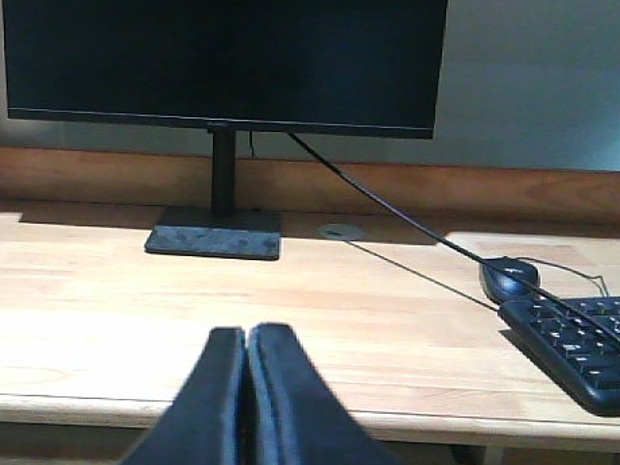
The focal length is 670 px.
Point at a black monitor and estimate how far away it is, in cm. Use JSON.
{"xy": [224, 19], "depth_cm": 83.2}
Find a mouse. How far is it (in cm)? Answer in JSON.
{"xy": [508, 283], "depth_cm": 75.1}
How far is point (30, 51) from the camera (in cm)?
83.3
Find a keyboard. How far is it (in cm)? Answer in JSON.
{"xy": [607, 343], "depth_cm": 61.4}
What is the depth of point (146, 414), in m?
0.541
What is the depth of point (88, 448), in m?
0.576
